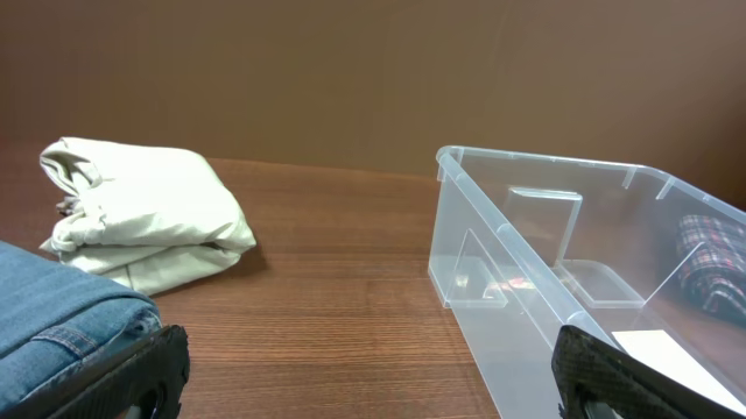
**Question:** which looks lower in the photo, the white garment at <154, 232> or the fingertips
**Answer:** the fingertips

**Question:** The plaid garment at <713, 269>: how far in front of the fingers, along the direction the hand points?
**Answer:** 22 cm

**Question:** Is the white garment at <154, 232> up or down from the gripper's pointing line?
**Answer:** down

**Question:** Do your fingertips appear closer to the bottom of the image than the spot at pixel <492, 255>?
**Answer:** yes

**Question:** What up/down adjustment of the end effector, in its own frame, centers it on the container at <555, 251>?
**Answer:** down by 17 cm

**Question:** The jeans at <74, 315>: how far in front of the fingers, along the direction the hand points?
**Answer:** 11 cm

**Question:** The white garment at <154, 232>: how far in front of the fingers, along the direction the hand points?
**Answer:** 20 cm

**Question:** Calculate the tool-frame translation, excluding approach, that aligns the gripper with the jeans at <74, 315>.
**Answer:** left by 19 cm, then down by 9 cm

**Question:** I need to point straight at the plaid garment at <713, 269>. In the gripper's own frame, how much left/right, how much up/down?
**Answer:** right by 31 cm, then down by 13 cm

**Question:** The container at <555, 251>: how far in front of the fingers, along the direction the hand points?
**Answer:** 31 cm

